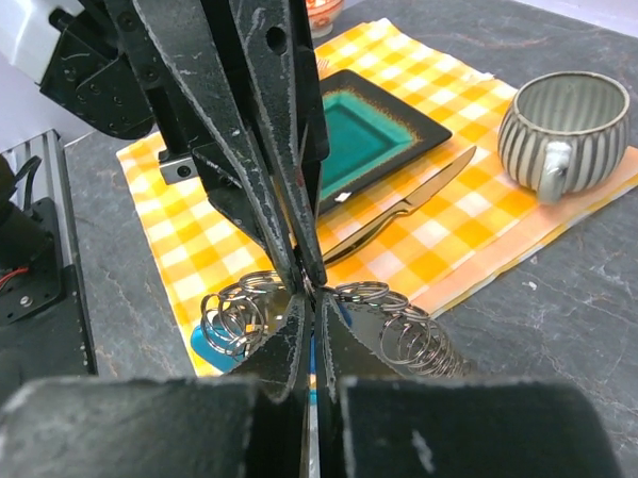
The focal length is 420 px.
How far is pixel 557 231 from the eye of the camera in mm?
348

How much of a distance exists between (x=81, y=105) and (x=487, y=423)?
0.286 m

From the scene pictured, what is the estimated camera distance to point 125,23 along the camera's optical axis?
0.146 metres

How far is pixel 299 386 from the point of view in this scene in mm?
72

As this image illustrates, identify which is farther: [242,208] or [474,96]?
[474,96]

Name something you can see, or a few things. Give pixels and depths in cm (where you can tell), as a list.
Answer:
- knife (403,208): 40.4 cm
- blue tag (206,348)
- keyring (236,309)

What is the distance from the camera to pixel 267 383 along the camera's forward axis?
0.074 meters

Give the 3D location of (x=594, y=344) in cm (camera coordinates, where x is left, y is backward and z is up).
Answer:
(-19.5, -28.9, -7.5)

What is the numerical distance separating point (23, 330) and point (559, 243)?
20.27 inches

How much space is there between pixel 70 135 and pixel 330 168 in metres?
0.531

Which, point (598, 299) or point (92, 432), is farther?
point (598, 299)

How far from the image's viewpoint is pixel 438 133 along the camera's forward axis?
435 millimetres

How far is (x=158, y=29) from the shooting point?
130 mm

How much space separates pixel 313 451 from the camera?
0.223 feet

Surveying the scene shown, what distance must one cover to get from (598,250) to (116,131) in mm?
370

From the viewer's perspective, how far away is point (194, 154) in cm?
17.4

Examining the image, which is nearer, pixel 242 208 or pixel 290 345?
pixel 290 345

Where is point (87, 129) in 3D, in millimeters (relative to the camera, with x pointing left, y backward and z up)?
(402, -724, 191)
